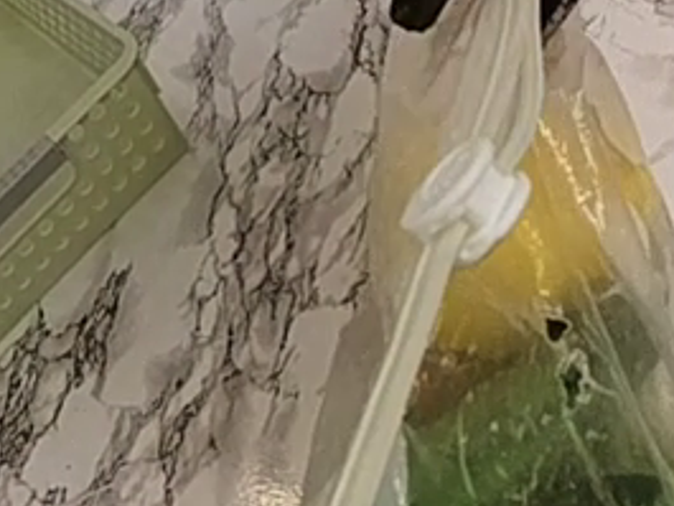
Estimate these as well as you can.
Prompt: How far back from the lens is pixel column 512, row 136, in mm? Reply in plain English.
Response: Roughly 114 mm.

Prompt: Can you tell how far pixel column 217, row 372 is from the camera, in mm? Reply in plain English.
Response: 396 mm.

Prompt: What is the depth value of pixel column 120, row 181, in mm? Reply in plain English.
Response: About 443 mm.

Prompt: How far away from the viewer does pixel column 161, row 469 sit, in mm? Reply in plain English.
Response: Roughly 380 mm.

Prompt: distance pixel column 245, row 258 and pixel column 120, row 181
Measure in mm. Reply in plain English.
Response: 82 mm

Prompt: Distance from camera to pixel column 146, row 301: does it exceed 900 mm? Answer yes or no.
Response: No

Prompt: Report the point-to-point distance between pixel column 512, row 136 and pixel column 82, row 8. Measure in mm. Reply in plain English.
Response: 370 mm or so.

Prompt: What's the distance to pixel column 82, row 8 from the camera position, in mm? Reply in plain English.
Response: It's about 429 mm away.

